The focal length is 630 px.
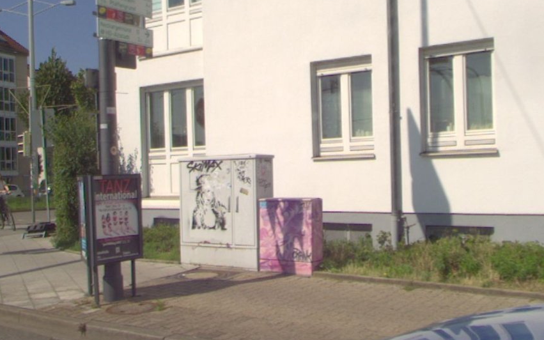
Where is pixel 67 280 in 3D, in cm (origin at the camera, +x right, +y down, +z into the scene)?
(-266, 138, 811)

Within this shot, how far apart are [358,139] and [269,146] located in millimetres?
1653

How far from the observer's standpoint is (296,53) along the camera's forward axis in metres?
10.7

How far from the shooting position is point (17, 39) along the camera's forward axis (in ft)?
207

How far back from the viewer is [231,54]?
1152cm

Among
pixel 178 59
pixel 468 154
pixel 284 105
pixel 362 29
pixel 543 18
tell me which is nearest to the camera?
pixel 543 18

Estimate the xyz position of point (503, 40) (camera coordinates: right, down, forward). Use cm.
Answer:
(324, -175, 887)

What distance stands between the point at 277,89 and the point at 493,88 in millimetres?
3666

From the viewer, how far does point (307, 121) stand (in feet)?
35.0

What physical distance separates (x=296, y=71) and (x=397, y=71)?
6.10 feet

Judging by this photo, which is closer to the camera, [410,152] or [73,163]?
[410,152]

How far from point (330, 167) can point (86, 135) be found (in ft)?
18.2

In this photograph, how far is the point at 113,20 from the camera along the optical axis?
6843mm

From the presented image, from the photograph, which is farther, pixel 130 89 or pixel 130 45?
pixel 130 89

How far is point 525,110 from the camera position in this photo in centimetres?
872

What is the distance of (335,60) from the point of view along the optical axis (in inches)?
409

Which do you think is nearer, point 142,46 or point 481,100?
point 142,46

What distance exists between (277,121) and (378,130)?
192 centimetres

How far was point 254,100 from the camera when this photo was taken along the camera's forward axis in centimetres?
1127

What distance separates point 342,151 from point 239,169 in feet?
8.46

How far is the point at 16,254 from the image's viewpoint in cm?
1094

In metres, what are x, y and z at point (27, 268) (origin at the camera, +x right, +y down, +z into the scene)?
(-3.62, 1.40, 9.20)

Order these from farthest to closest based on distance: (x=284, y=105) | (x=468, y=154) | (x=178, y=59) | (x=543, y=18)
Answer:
(x=178, y=59) > (x=284, y=105) > (x=468, y=154) > (x=543, y=18)
